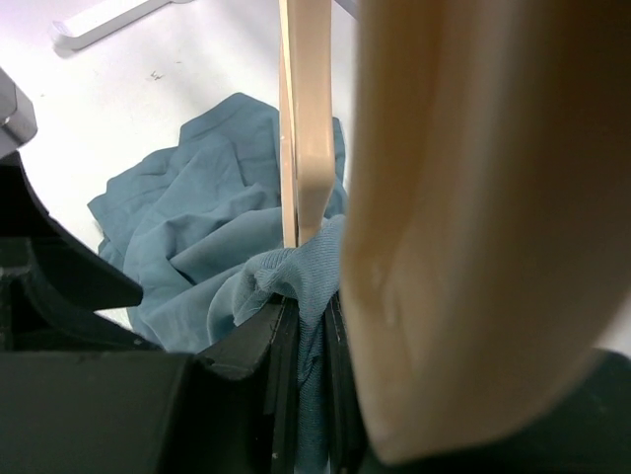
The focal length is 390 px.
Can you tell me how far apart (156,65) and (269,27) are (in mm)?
169

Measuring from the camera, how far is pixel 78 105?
483 millimetres

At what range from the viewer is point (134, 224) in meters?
0.41

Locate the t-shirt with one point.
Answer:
(197, 237)

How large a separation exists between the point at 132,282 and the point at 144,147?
26.3 centimetres

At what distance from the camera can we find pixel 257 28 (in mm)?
553

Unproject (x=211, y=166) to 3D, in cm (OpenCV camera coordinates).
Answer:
(-11.8, -8.1, 45.5)

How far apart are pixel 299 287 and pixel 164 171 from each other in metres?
0.38

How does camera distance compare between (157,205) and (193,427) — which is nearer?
(193,427)

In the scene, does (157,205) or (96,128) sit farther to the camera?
(96,128)

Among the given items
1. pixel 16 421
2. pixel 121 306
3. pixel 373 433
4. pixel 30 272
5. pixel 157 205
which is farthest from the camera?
pixel 157 205

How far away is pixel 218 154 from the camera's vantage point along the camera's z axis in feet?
1.53

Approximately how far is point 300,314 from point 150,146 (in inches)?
17.29

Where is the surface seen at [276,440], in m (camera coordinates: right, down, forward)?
(-0.006, 0.036, 0.067)

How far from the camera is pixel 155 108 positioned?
494 mm

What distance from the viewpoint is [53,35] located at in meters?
0.51

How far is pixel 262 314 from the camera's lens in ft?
0.34

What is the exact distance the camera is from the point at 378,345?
0.08 metres
